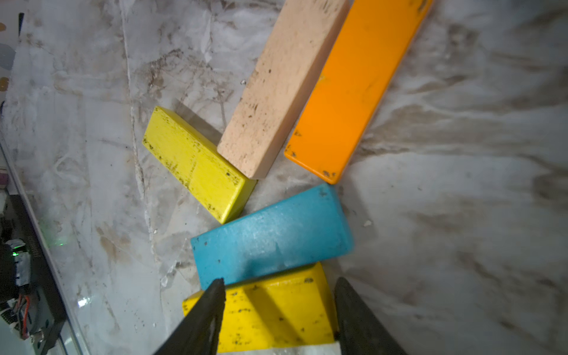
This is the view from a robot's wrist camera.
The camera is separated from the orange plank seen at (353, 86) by 0.08 m.
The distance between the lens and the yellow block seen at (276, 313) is 0.09 m.
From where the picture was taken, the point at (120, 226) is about 0.18 m away.
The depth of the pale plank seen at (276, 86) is 0.10 m.
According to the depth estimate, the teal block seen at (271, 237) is 0.10 m from the camera.
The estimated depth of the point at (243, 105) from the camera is 0.11 m.
